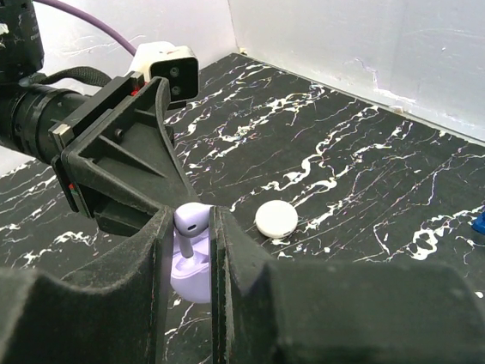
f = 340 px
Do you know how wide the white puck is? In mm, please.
I'd say 49 millimeters.
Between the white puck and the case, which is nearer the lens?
The nearer one is the case.
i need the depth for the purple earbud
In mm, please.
140 millimeters or so.
